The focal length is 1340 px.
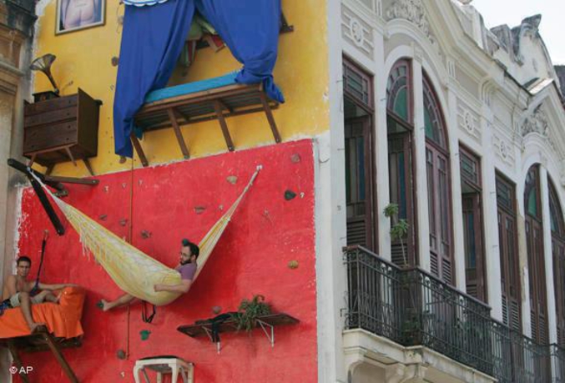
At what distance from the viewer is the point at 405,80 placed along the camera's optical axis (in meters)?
17.4

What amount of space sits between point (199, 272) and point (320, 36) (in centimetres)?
304

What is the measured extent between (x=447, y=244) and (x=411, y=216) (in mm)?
1180

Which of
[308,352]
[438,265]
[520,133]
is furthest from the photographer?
[520,133]

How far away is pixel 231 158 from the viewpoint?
15.4 metres

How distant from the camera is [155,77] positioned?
15.5m

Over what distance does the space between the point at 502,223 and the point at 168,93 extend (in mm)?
6462

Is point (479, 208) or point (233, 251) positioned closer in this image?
point (233, 251)

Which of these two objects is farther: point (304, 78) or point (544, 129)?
point (544, 129)

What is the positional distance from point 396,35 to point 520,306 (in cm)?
492

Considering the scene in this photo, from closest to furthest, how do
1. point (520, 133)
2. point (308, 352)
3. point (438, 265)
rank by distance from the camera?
point (308, 352) → point (438, 265) → point (520, 133)

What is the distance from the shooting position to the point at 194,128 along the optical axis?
52.0ft

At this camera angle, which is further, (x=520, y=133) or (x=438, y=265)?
(x=520, y=133)

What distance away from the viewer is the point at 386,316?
1501cm

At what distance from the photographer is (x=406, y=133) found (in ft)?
56.6

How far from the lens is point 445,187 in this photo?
1803 cm

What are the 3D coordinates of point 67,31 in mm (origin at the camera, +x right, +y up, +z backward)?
(-2730, 2032, -16938)

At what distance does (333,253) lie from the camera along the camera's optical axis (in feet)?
47.7

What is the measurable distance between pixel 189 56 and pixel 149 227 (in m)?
2.11

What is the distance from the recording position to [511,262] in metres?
19.8

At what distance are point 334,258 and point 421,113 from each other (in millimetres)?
3653

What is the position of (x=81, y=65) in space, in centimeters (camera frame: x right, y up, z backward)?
(-251, 158, -1670)

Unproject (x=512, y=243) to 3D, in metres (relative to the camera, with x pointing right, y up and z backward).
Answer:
(3.43, -0.77, -19.91)
